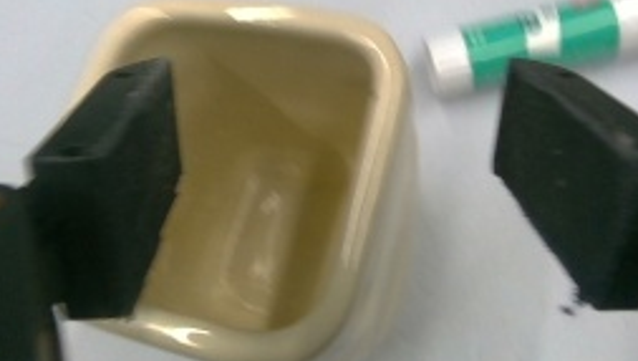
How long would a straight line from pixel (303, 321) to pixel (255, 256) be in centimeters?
11.1 cm.
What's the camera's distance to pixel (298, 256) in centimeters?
21.8 cm.
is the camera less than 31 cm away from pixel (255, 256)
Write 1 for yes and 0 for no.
1
